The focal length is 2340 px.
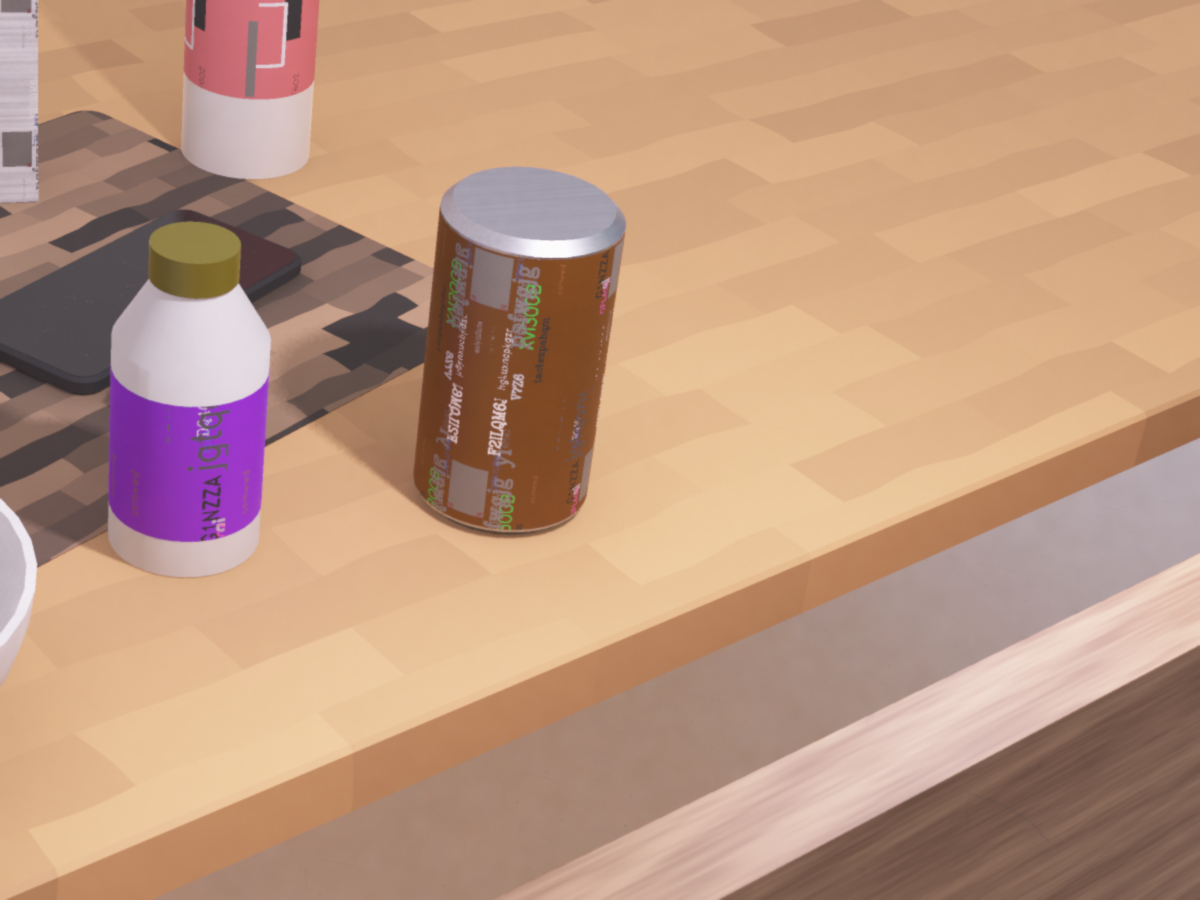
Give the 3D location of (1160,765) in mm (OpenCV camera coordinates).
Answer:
(113, 64, 473)

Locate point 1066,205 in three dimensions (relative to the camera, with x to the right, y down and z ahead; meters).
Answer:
(0.234, -0.123, 1.176)

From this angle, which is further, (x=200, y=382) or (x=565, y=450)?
(x=565, y=450)

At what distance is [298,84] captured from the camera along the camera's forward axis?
1.07m

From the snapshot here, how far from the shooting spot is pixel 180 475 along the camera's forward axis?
794mm

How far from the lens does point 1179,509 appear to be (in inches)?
97.00

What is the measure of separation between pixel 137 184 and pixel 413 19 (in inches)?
10.29

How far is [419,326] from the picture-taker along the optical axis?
0.99 meters

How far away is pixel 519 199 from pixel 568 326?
4.9 centimetres

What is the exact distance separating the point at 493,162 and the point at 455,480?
0.32 metres

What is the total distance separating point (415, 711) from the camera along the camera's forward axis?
77.1 centimetres

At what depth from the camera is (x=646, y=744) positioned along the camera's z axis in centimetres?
202.2

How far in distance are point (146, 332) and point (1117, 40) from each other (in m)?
0.79

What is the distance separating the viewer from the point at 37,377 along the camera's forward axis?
0.91 metres

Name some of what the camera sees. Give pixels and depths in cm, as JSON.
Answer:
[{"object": "can", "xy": [516, 348], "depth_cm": 81.9}]

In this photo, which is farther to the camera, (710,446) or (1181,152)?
(1181,152)

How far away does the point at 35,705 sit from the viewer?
2.460 ft

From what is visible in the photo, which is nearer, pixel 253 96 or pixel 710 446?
pixel 710 446
